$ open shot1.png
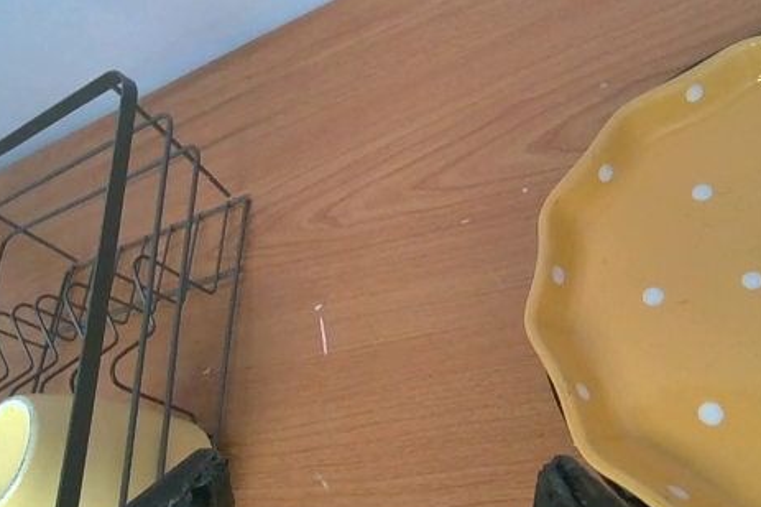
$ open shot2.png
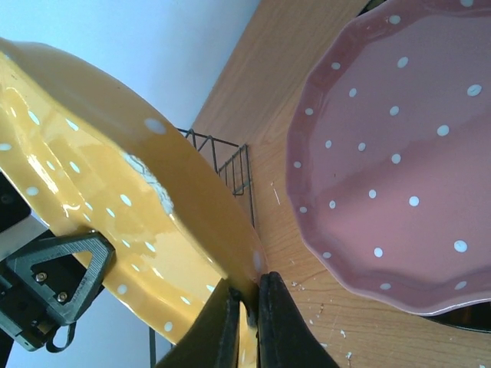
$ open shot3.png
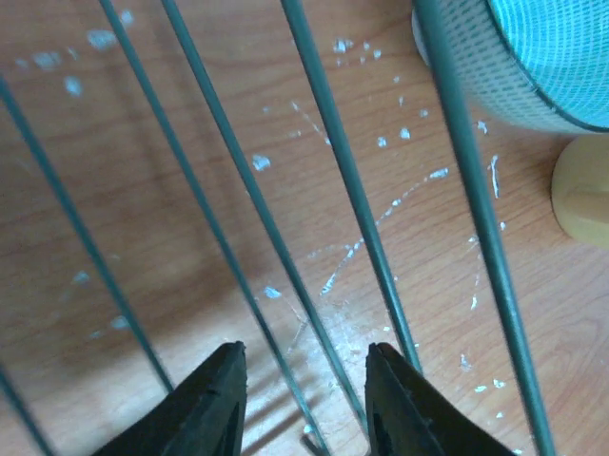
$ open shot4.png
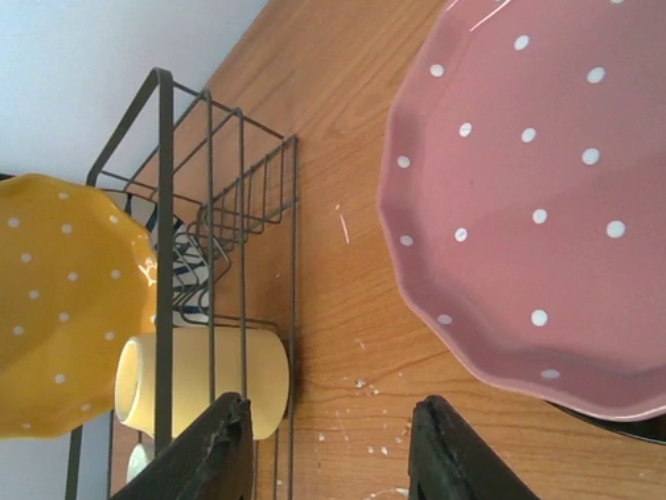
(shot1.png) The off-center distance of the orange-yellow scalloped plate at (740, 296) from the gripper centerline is 12 centimetres to the right.
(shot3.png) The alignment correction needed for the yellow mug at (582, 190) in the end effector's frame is 13 centimetres to the right and 1 centimetre up.
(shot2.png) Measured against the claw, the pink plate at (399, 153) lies right.
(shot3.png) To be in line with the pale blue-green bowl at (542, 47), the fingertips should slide 10 centimetres to the right.
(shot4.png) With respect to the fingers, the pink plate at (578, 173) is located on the right.
